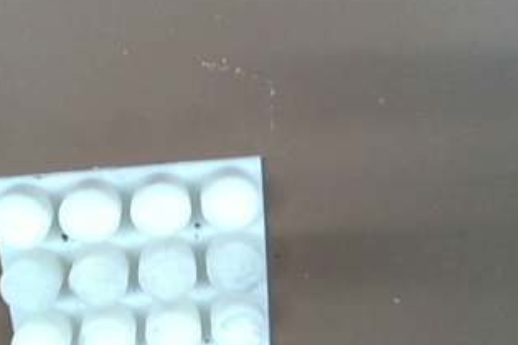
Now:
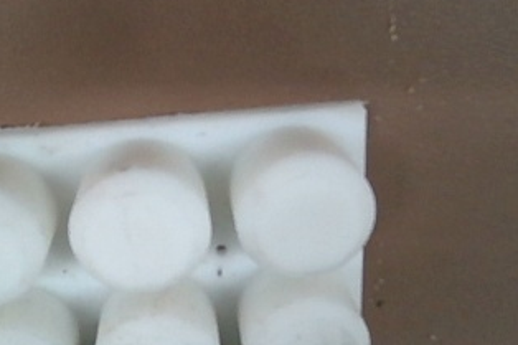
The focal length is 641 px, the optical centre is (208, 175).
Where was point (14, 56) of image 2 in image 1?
[106, 135]
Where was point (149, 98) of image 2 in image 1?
[164, 153]
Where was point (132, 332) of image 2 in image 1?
[156, 257]
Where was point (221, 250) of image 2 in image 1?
[197, 225]
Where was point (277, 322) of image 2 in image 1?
[221, 254]
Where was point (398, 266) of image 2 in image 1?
[284, 235]
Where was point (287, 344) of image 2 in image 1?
[226, 264]
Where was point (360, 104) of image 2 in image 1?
[259, 157]
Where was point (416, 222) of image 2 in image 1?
[291, 213]
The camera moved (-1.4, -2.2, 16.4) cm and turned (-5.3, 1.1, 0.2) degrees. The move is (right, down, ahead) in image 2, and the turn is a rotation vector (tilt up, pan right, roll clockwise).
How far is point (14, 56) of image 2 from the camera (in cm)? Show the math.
Same point in image 1: (106, 135)
Lens distortion: small
Corrected for the turn = (106, 135) rotated by (5.3, -1.1, -0.2) degrees = (92, 75)
Parallax in x = 92 - 14 = 78 px
Pixels from centre = 92 - 208 = -116 px
Depth = (focal length * move right - pixels from centre * move ahead) / parallax = (641 * (-1.4) - (-116) * 16.4) / 78 = (-897.4 - (-1902.4)) / 78 = 1005 / 78 = 12.9 cm
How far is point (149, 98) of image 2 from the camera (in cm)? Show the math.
Same point in image 1: (164, 153)
Lens distortion: small
Corrected for the turn = (164, 153) rotated by (5.3, -1.1, -0.2) degrees = (151, 93)
Parallax in y = 93 - 98 = -5 px, too small to triangulate
Depth ~ 13.3 cm
